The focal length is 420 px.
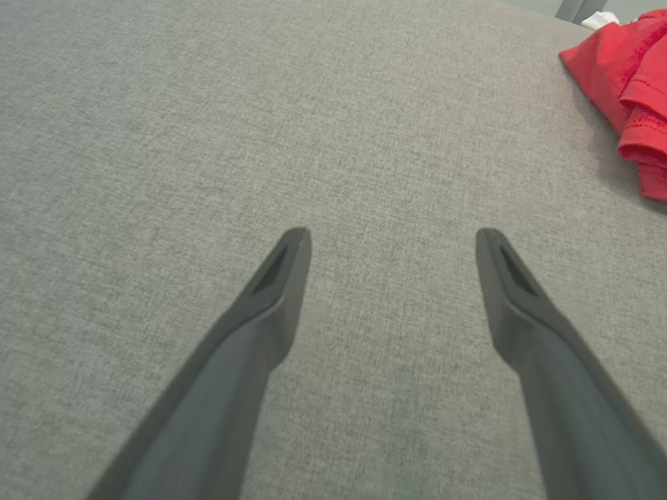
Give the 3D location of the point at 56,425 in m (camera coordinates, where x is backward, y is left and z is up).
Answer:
(-0.140, 0.086, -0.055)

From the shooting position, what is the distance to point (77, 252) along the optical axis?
0.538ft

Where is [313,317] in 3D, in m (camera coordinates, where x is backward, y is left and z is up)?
(-0.158, 0.007, -0.025)

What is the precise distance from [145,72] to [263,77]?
0.197 ft

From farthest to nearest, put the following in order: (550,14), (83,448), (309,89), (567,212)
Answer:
(550,14)
(309,89)
(567,212)
(83,448)

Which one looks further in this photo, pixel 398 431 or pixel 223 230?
pixel 223 230

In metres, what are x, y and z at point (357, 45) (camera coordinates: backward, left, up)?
(-0.255, -0.015, 0.132)

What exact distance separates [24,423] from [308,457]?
8.9 cm

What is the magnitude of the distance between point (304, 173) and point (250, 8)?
0.509ft

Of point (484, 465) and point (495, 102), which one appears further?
point (495, 102)

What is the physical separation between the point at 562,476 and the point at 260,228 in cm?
13.7

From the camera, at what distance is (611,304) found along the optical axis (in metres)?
0.167

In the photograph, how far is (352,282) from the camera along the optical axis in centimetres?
16.5

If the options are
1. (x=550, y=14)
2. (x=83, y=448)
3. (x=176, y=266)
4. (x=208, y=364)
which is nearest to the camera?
(x=208, y=364)

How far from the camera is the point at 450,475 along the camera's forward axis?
0.450 ft

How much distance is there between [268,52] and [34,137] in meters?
0.125

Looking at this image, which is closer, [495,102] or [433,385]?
[433,385]

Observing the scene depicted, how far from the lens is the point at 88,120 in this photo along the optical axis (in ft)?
0.646

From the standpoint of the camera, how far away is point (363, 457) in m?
0.139

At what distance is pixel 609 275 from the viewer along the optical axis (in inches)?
6.85

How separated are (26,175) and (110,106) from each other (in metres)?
0.049

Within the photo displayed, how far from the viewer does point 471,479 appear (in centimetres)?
13.7

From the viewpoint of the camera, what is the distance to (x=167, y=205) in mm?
177
